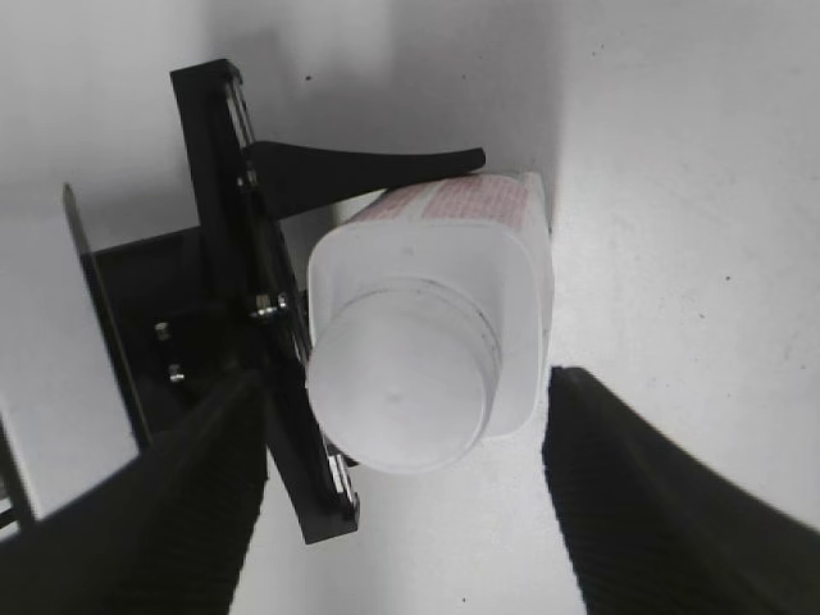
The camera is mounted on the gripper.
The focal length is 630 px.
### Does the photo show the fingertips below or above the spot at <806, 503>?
above

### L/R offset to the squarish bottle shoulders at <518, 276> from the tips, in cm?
right: 2.6 cm

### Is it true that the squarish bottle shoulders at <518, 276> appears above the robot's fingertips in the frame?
yes

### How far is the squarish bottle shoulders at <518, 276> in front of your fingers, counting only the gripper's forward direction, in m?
0.030 m

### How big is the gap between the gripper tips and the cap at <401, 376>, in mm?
8 mm

